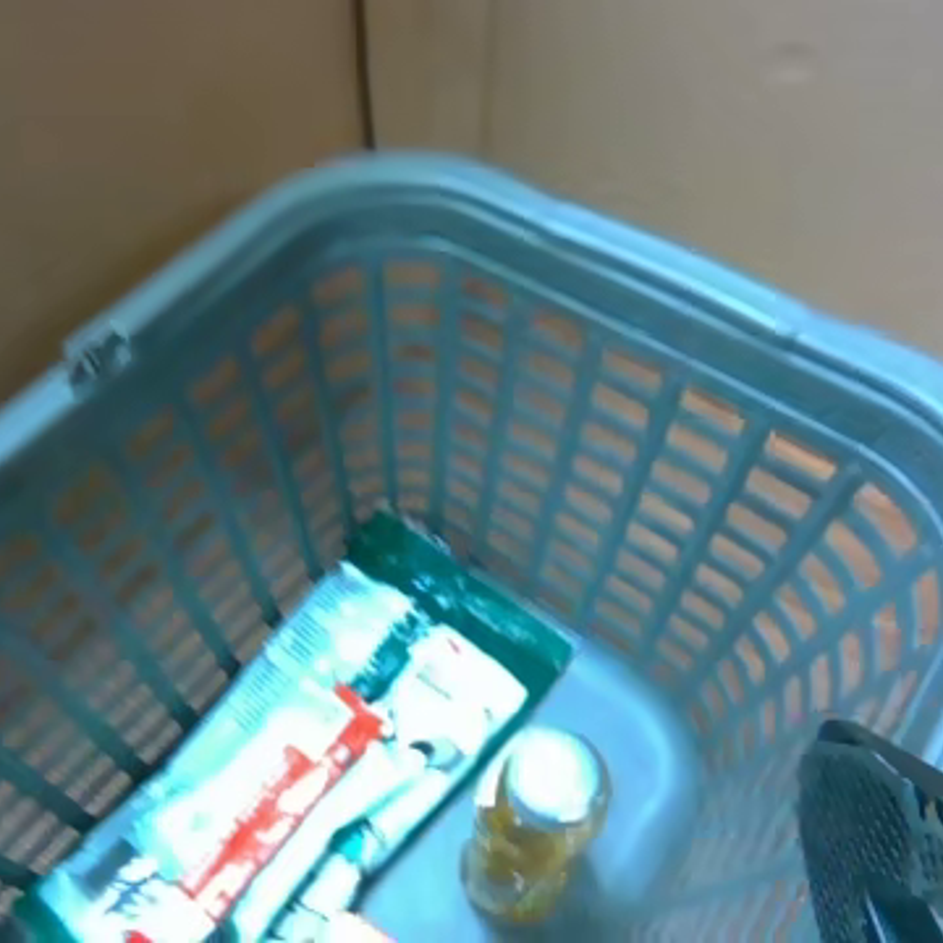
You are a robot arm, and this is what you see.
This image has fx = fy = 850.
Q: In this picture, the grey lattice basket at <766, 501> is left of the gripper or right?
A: Right
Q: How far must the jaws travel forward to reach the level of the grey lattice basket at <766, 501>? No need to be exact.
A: 0.21 m
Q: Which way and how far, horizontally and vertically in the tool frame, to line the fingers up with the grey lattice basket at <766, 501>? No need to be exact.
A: Right: 0.16 m; down: 0.08 m
